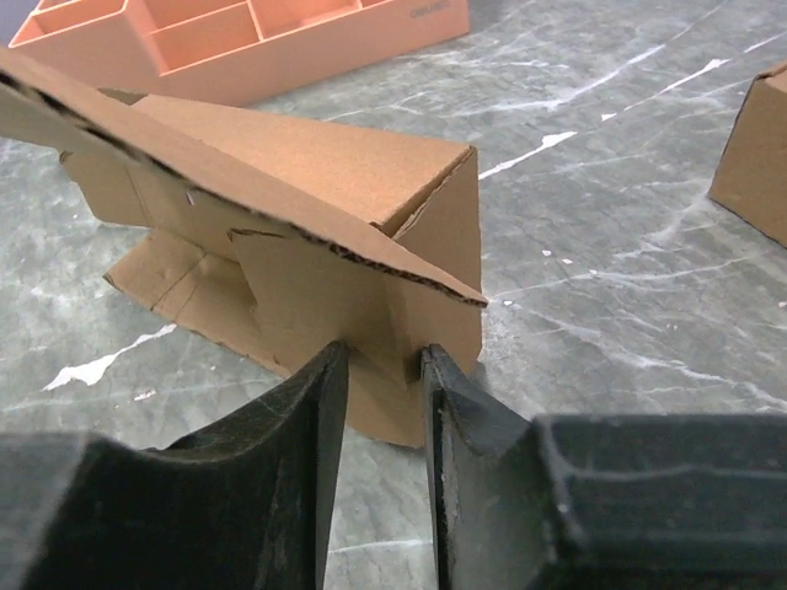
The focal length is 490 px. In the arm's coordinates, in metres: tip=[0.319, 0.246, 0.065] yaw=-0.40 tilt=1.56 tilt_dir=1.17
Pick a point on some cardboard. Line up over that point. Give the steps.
Cardboard: pixel (301, 234)
Going straight down, the gripper lands at: (392, 346)
Gap right in the picture: about -0.010 m
Gap up in the picture: about -0.003 m
Picture right, in the arm's axes = (cos(yaw), sin(yaw)) = (cos(-0.40), sin(-0.40)) = (0.921, -0.389)
Picture up, in the arm's axes = (-sin(yaw), cos(yaw)) = (0.389, 0.921)
Move = gap right * picture right + gap up * picture up = -0.010 * (0.921, -0.389) + (-0.003) * (0.389, 0.921) = (-0.010, 0.001) m
New position = tip + move = (0.319, 0.246) + (-0.010, 0.001) = (0.309, 0.247) m
Length of the move = sqrt((-0.010)^2 + 0.001^2) = 0.010 m
Already lined up (within 0.02 m)? 0.010 < 0.02, so yes
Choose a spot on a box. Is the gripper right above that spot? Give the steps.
Box: pixel (223, 52)
Going straight down, the gripper lands at: (392, 346)
Gap right in the picture: about -0.146 m
Gap up in the picture: about 0.305 m
Picture right, in the arm's axes = (cos(yaw), sin(yaw)) = (cos(-0.40), sin(-0.40)) = (0.921, -0.389)
Picture up, in the arm's axes = (-sin(yaw), cos(yaw)) = (0.389, 0.921)
Move = gap right * picture right + gap up * picture up = -0.146 * (0.921, -0.389) + 0.305 * (0.389, 0.921) = (-0.016, 0.338) m
New position = tip + move = (0.319, 0.246) + (-0.016, 0.338) = (0.303, 0.584) m
Length of the move = sqrt((-0.016)^2 + 0.338^2) = 0.338 m
Lined up (within 0.02 m)? 0.338 >= 0.02, so no
